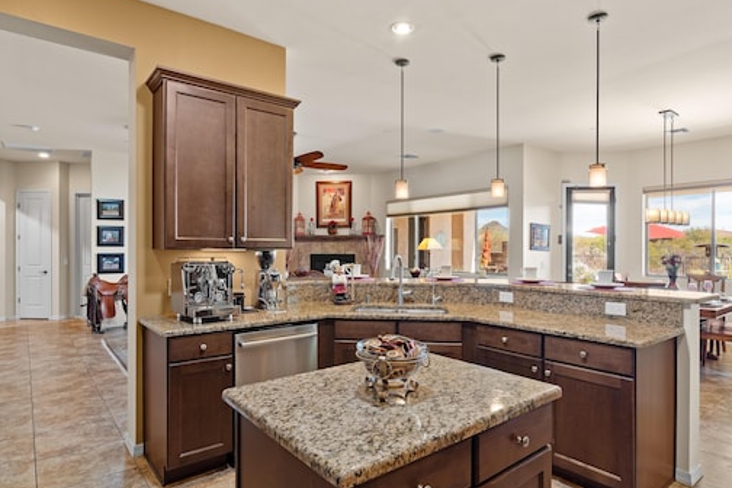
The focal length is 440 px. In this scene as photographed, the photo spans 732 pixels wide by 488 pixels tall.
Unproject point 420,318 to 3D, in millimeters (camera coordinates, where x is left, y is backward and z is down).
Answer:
(-378, -3058, 516)

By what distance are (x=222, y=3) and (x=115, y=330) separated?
589 cm

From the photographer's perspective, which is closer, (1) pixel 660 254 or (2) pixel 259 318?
(2) pixel 259 318

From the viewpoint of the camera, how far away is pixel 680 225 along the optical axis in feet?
22.1

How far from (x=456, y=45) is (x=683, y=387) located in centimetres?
283

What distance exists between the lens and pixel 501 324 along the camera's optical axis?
2771 mm

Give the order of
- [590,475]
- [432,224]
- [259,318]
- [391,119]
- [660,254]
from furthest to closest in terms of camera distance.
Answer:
[432,224] > [660,254] > [391,119] > [259,318] > [590,475]

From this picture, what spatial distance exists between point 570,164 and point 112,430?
723 centimetres

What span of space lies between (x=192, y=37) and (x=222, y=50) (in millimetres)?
220

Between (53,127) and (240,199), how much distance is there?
4.50 m

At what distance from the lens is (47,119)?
5.55 metres

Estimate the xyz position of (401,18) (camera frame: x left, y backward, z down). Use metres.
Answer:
(-0.25, -3.11, -1.57)

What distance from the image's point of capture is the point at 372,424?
120 cm

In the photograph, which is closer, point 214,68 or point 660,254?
point 214,68

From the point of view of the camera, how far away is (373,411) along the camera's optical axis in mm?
1293

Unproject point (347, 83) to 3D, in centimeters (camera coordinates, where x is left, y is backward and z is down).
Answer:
(17, -435, -156)

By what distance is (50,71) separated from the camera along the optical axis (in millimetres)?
4079

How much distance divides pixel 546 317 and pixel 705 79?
3.08 m

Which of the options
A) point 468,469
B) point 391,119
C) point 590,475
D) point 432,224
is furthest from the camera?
point 432,224

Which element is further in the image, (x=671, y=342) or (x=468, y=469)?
(x=671, y=342)

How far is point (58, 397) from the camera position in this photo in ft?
13.0

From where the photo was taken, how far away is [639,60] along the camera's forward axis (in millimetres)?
3758

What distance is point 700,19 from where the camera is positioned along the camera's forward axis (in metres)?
3.10
